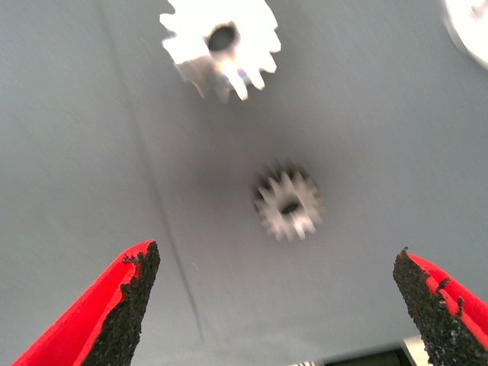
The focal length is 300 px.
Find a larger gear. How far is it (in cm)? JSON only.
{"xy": [224, 40], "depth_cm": 13.6}
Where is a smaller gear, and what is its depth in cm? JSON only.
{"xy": [288, 205], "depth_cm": 19.1}
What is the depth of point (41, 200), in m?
0.189
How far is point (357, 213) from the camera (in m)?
0.227
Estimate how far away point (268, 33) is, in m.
0.135
